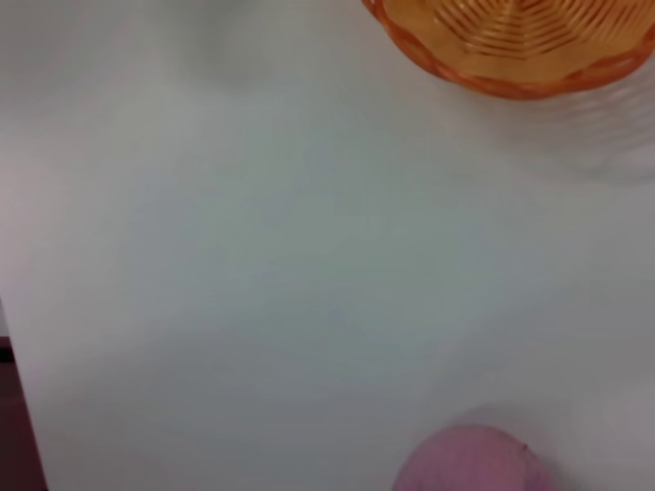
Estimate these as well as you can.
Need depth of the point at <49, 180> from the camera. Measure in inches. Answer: Approximately 10.6 in
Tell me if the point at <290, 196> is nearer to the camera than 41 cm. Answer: Yes
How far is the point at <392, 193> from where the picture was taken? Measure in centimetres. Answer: Approximately 23.6 cm
